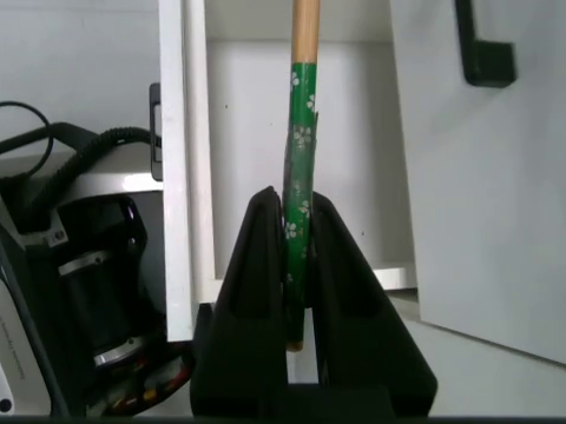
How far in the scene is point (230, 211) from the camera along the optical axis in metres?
0.45

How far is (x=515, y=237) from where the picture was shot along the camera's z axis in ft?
0.65

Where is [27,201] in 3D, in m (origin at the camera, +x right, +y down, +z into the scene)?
(-0.368, -0.015, 0.529)

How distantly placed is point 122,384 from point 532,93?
659 millimetres

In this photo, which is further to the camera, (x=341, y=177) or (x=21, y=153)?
(x=21, y=153)

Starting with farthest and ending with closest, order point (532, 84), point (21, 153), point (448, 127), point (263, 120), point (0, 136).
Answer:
point (0, 136) > point (21, 153) > point (263, 120) > point (448, 127) > point (532, 84)

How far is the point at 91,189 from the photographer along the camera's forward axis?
0.56 meters

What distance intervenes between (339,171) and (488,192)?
0.857ft

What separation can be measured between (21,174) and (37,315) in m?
0.36

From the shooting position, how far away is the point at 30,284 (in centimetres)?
26.4

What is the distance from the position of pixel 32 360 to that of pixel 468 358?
0.28m

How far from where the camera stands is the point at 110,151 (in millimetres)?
586

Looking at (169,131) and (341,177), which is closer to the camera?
(169,131)

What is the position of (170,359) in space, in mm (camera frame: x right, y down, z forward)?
(-189, 248, 630)

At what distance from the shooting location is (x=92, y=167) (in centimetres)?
57.1

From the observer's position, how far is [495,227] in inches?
8.32

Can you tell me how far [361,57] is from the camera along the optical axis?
483 millimetres
